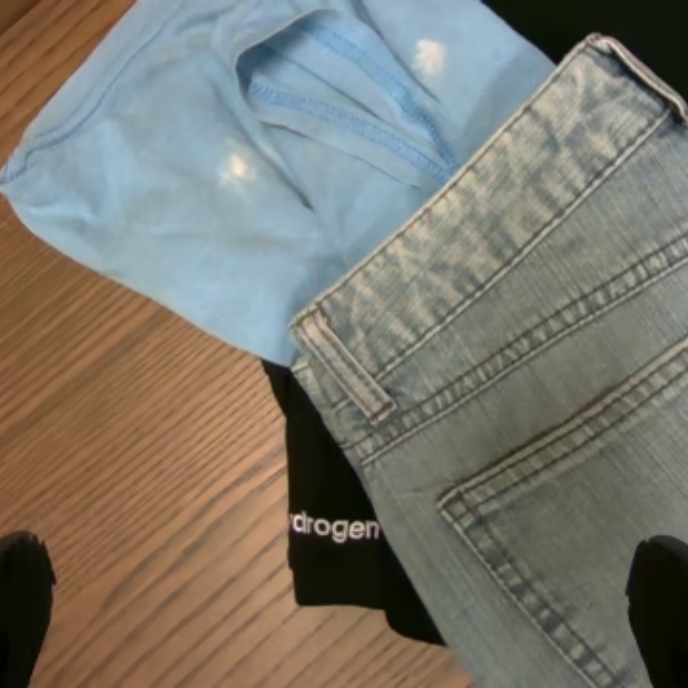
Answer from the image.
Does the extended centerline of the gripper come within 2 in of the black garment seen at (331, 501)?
No
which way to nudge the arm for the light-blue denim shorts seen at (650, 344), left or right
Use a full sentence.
From the hand's current position, the light-blue denim shorts seen at (650, 344) is to the right.
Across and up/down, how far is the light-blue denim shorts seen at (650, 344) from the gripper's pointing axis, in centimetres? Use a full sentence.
The alignment correction needed for the light-blue denim shorts seen at (650, 344) in the gripper's frame is 11.1 cm right and 2.2 cm down.
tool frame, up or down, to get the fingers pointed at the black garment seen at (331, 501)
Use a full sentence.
For pointing at the black garment seen at (331, 501), the required vertical shift in the end effector's frame is down.
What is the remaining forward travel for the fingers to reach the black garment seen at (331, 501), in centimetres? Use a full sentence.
The forward offset of the black garment seen at (331, 501) from the gripper's fingertips along the approach axis is 13.8 cm.
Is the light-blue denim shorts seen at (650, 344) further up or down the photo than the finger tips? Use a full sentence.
In the photo, the light-blue denim shorts seen at (650, 344) appears further up.
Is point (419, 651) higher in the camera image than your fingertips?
No.
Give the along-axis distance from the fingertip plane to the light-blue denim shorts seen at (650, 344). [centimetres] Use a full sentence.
Along the gripper's pointing direction, the light-blue denim shorts seen at (650, 344) lies ahead of the fingertips by 13.0 cm.
